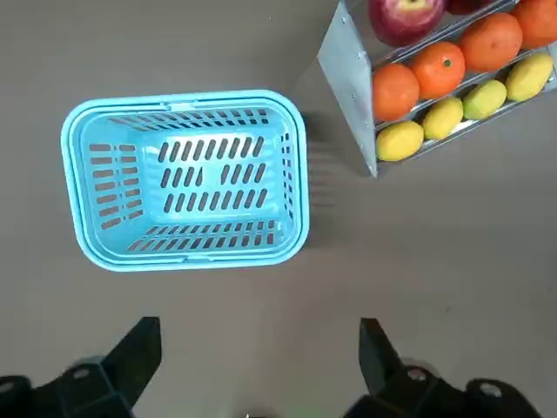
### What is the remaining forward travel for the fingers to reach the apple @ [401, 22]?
22.2 cm

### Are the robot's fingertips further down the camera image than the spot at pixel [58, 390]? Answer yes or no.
no

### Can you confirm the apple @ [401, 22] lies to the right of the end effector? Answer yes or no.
yes

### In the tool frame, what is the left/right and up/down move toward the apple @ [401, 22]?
right by 13.0 cm / up by 22.3 cm

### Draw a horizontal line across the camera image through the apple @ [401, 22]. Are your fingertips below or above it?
below

